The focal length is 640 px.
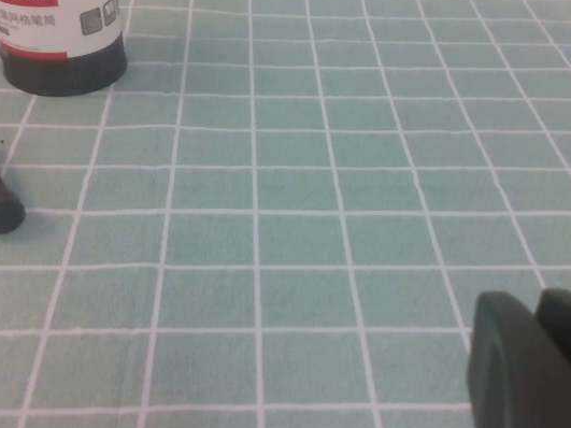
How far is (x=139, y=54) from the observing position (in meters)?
0.510

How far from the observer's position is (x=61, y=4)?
0.411m

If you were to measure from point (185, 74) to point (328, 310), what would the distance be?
247 millimetres

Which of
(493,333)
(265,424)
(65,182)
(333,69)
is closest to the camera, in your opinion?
(493,333)

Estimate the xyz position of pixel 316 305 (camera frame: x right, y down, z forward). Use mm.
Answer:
(16, 47, 329)

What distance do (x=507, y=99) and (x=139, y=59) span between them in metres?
0.290

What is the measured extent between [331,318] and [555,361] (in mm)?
237

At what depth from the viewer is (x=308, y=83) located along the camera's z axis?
1.647 feet

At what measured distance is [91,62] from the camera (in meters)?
0.447

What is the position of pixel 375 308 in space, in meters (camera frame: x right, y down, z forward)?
(0.046, 0.048, 0.333)

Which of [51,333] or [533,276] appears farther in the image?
[533,276]

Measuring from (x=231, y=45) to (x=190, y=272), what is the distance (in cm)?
26.3

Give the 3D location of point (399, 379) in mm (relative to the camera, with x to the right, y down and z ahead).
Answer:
(53, 77, 302)

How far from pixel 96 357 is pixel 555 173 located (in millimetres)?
323

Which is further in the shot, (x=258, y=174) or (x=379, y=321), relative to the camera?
(x=258, y=174)

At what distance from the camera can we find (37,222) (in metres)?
0.352

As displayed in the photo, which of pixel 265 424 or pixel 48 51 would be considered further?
pixel 48 51

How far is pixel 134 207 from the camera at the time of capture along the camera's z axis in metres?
0.370

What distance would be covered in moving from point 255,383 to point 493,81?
355 mm

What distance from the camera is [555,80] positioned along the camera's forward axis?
549 mm

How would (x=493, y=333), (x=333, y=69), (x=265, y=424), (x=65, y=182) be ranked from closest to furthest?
(x=493, y=333)
(x=265, y=424)
(x=65, y=182)
(x=333, y=69)

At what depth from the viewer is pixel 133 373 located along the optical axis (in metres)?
0.287

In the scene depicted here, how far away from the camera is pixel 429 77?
52.6 centimetres
